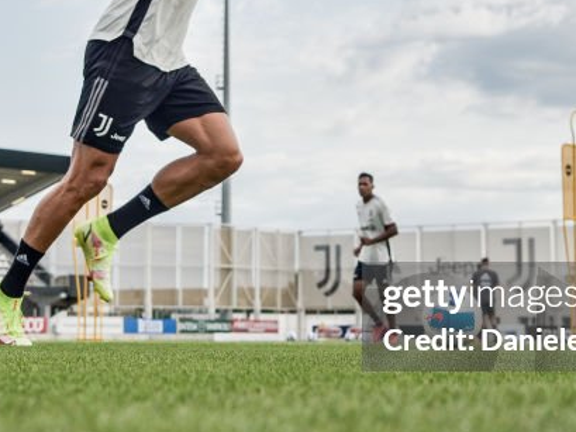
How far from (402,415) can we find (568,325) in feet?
12.6

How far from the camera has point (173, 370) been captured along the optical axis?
5.10 metres

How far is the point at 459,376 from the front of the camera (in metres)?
4.59

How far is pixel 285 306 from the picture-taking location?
59.5 meters

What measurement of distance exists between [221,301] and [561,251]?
16773mm

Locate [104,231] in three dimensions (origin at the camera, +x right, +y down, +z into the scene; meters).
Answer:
(-1.04, 0.09, 6.17)

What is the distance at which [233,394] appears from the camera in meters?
3.46

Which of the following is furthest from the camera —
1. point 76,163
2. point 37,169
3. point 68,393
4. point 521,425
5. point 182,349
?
point 37,169

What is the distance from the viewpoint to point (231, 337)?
134 feet

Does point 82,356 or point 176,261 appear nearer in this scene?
point 82,356

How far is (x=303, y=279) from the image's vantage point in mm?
59812

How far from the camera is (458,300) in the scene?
5574 millimetres

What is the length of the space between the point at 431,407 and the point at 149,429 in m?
0.96

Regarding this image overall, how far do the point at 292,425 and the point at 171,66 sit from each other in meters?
3.46

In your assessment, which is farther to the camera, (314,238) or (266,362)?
(314,238)

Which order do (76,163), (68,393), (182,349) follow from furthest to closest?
(182,349) → (76,163) → (68,393)

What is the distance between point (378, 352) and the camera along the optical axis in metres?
5.72

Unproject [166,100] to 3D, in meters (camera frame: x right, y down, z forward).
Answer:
(-0.65, -0.62, 5.84)

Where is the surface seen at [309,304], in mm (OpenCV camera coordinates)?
(1108, 4792, 60189)

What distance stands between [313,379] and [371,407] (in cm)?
138

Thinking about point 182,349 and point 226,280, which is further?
point 226,280

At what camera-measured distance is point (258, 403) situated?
3.14 metres

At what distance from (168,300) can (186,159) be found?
4871 cm
